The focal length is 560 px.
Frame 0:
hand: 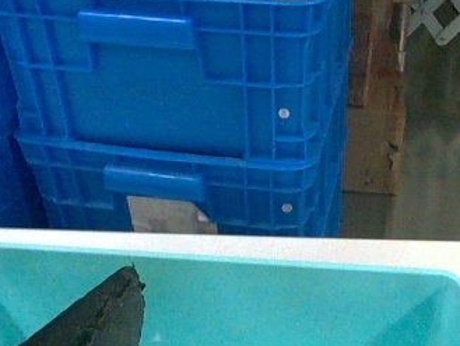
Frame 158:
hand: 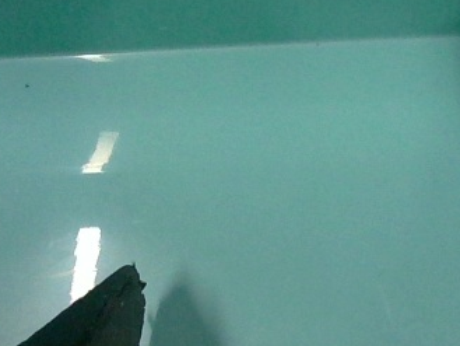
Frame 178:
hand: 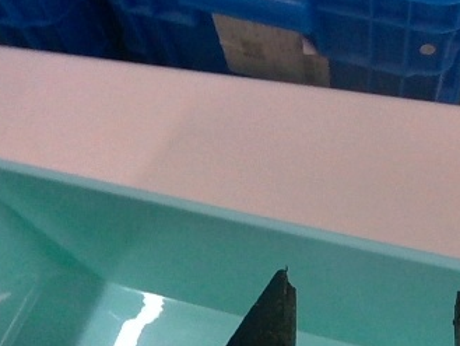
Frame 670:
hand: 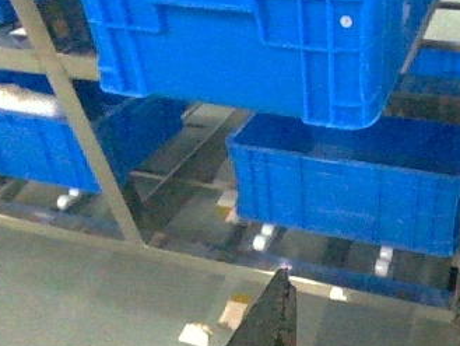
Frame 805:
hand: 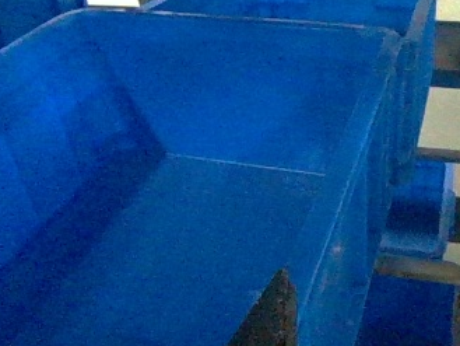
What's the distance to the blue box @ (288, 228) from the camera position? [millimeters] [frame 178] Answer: about 197 millimeters
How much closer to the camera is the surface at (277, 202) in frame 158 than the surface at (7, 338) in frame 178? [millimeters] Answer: 189 millimeters
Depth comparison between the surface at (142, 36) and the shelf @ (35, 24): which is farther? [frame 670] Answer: the shelf @ (35, 24)
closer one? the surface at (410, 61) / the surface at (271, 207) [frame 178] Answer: the surface at (271, 207)
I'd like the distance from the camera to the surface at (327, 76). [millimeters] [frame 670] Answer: about 520 millimeters
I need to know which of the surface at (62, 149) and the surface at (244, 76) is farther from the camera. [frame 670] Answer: the surface at (62, 149)
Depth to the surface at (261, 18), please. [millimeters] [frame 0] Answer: about 473 millimeters
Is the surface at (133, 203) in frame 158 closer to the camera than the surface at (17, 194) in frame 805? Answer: yep
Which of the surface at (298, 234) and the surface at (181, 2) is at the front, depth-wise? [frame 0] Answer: the surface at (181, 2)
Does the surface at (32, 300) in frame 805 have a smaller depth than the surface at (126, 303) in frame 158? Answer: nope
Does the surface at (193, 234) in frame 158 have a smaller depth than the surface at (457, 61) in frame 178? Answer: yep
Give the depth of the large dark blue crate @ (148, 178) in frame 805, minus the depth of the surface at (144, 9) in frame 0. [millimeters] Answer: 107 millimeters
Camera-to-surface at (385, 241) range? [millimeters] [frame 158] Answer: about 107 millimeters
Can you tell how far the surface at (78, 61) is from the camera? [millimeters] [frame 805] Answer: about 572 millimeters
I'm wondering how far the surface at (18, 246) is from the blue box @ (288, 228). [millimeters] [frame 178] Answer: about 154 millimeters
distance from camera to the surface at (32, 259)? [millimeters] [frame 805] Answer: about 530 millimeters
